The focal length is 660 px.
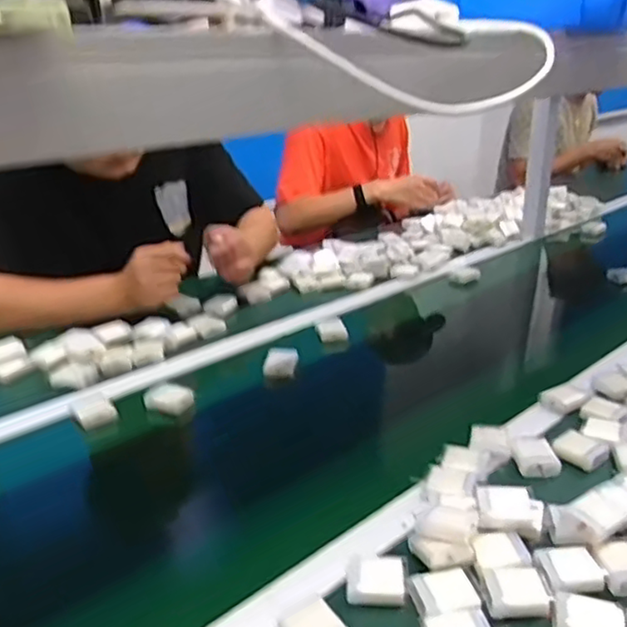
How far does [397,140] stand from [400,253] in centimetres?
69.1

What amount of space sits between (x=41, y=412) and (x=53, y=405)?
0.054 feet

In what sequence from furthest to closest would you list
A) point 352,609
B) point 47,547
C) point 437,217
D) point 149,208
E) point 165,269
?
point 47,547 → point 437,217 → point 149,208 → point 165,269 → point 352,609

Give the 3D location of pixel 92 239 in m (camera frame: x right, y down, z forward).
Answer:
(-0.445, -0.147, 1.378)

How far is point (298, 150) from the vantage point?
5.581ft

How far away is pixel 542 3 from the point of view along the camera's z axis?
2.089 feet

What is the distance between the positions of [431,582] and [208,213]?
1.050m

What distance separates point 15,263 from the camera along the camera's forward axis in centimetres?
118.0

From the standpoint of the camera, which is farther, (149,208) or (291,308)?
(149,208)

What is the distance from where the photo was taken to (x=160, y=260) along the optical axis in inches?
40.59

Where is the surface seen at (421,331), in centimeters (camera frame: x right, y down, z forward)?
(31.9, 5.4, 192.4)

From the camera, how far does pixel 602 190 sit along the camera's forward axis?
7.565 ft

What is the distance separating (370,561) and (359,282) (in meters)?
0.738

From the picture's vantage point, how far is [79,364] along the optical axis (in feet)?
2.982

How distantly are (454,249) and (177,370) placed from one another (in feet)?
2.418

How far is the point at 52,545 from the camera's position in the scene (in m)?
2.186

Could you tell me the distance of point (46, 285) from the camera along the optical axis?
3.499ft

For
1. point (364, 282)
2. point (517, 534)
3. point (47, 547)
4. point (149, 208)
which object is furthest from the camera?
point (47, 547)

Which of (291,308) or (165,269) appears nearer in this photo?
(165,269)

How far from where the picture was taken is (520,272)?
59.78 inches

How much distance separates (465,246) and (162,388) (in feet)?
2.619

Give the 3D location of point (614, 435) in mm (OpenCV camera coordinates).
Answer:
(335, 135, 702)

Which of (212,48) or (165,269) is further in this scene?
(165,269)
